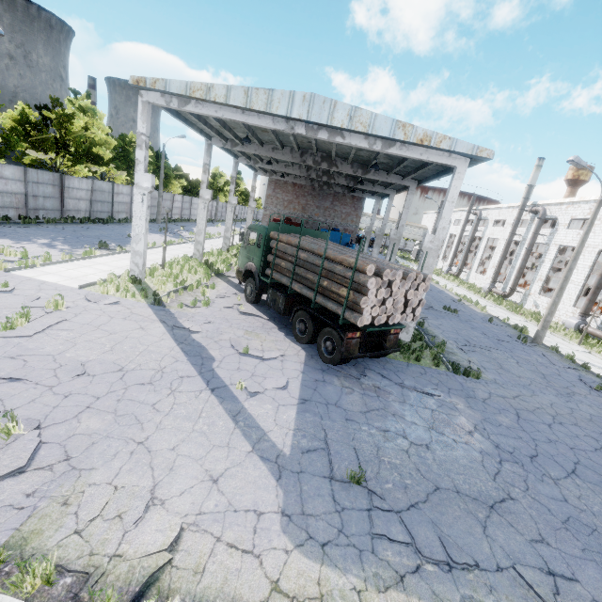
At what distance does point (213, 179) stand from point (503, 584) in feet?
230

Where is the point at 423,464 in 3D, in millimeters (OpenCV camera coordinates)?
(2651, 3524, 6500)

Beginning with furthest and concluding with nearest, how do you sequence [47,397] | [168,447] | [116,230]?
1. [116,230]
2. [47,397]
3. [168,447]

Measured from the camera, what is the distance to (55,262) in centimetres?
1416

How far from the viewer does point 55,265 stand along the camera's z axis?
14.0 m

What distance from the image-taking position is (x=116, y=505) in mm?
4336

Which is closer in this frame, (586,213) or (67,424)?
(67,424)

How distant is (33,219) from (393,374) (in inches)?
1047

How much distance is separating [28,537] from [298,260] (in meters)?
9.26

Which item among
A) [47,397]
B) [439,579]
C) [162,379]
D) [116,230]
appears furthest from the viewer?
[116,230]

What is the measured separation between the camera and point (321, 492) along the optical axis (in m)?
5.30

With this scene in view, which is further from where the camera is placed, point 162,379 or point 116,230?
point 116,230

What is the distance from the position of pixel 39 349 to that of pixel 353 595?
28.1ft

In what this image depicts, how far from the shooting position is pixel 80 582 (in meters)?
3.49

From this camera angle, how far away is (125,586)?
3486mm

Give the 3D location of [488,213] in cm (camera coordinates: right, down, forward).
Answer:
(2731, -1280, 4381)

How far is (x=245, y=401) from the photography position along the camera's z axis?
288 inches

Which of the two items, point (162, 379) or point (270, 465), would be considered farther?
point (162, 379)

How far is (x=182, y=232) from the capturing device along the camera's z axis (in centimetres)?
3325

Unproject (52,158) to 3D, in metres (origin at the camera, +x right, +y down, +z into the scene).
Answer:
(-21.70, -12.43, 26.25)

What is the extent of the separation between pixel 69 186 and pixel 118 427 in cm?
2732

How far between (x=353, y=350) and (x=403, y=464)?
3776 millimetres

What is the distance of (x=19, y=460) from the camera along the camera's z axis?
15.3 ft
